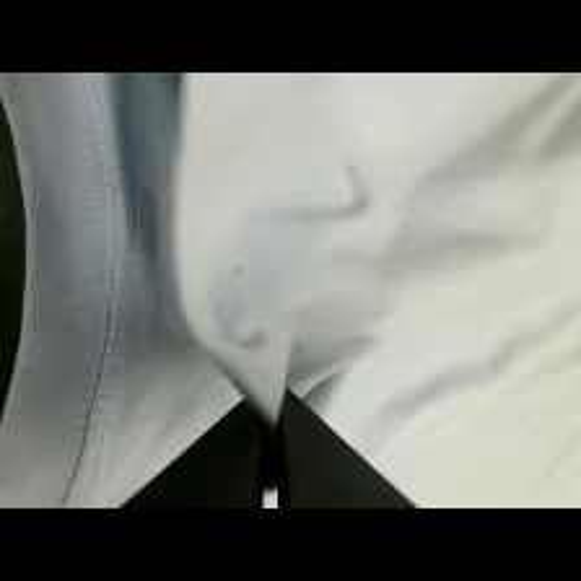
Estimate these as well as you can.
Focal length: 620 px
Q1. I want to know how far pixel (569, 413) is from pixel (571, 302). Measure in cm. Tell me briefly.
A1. The distance of pixel (569, 413) from pixel (571, 302) is about 8.5 cm.

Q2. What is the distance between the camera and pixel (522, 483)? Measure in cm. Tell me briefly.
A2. From the viewpoint of this photo, pixel (522, 483) is 34.9 cm away.

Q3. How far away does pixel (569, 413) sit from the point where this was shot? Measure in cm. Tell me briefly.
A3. Pixel (569, 413) has a depth from the camera of 35.5 cm.

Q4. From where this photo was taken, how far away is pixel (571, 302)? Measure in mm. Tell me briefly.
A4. Along the camera's viewing axis, pixel (571, 302) is 304 mm out.

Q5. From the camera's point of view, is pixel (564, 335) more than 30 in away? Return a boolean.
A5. false

